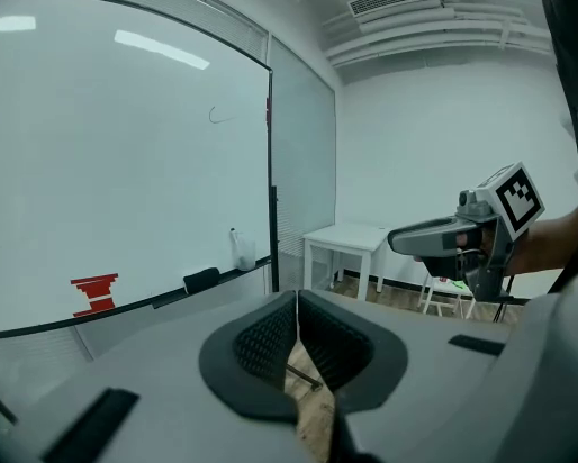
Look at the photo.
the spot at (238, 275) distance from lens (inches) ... 24.5
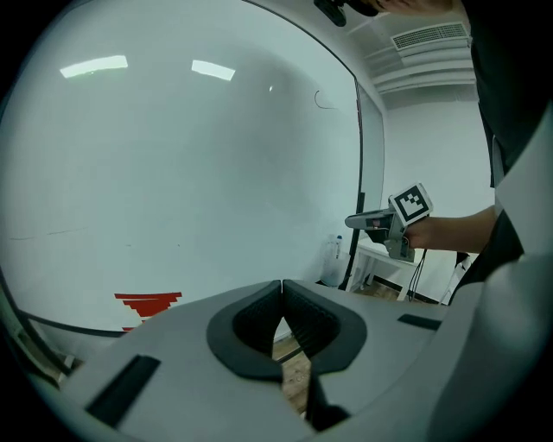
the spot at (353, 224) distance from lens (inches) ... 11.5
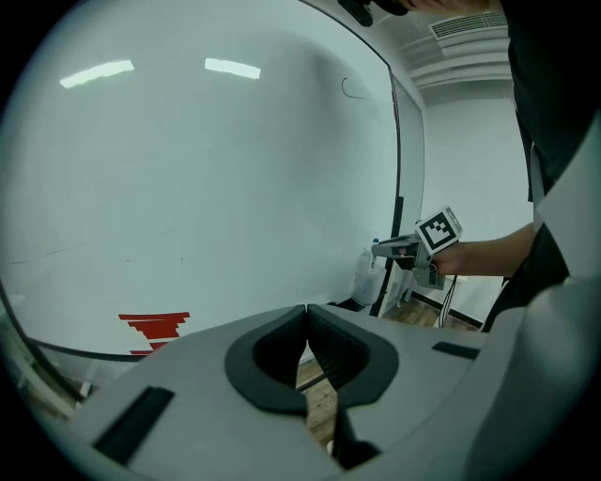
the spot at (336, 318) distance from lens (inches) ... 3.2
